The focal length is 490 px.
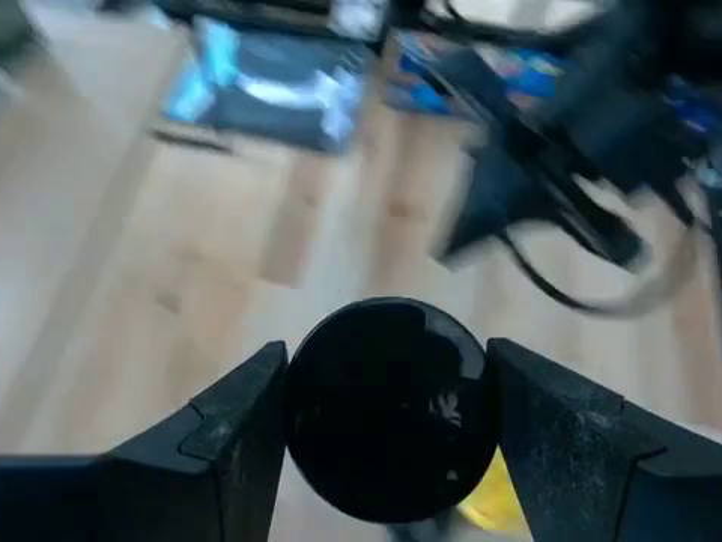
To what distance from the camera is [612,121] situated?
0.253 m

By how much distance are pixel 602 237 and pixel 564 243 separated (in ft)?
0.681

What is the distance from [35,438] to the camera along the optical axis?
0.378 meters

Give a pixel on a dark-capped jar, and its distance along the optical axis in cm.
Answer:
(382, 407), 9.5 cm

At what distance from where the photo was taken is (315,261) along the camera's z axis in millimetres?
470

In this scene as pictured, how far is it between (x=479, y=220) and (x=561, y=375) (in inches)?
8.94

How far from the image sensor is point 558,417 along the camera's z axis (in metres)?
0.072

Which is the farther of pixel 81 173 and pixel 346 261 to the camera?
pixel 346 261

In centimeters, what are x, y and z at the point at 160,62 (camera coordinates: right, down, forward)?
(-15.6, -16.2, 37.1)

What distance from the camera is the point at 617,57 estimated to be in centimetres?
27.1

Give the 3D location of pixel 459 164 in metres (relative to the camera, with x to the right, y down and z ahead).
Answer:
(0.107, -0.116, 0.537)

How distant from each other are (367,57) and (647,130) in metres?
0.409

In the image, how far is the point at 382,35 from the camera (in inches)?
23.06

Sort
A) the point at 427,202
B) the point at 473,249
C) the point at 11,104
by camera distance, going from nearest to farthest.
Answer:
the point at 473,249 → the point at 11,104 → the point at 427,202

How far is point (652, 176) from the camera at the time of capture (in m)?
0.247

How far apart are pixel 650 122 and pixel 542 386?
0.690 ft

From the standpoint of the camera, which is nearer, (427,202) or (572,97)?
(572,97)

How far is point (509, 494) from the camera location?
0.955ft
